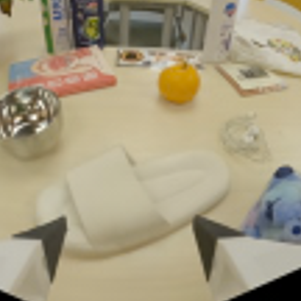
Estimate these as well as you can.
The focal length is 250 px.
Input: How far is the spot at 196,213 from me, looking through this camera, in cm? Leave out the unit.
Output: 28.5
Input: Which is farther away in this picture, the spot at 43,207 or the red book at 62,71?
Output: red book at 62,71
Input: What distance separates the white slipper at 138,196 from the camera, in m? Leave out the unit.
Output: 0.258
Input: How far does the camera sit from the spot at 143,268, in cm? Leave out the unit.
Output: 24.4
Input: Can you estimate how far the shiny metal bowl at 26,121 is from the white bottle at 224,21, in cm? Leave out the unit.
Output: 44.1
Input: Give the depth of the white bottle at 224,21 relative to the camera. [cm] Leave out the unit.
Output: 45.5
